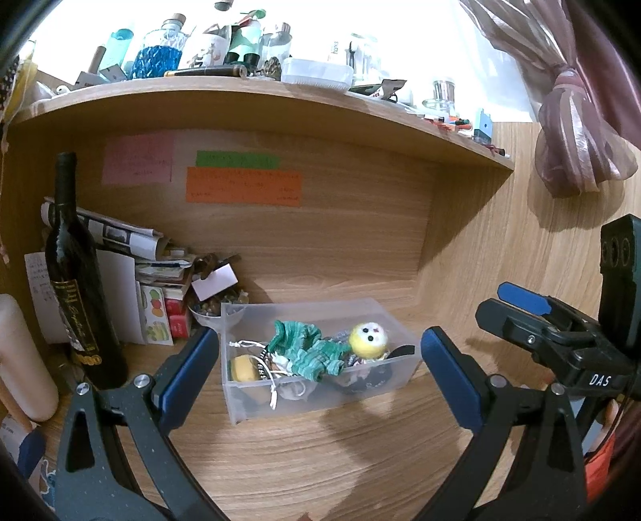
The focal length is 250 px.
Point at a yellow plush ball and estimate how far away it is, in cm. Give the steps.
Position in the image: (368, 339)
Edges: (349, 343), (387, 338)
Size in pixels = sqrt((387 - 349)**2 + (343 - 338)**2) = 38 px
Physical size ~ 4.6 cm
Depth = focal length * physical size / size in pixels = 250 * 4.6 / 38 = 30.3 cm
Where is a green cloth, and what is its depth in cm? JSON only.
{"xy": [312, 357], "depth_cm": 23.5}
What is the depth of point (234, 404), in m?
0.214
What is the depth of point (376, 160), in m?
0.460
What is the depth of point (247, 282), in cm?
45.8
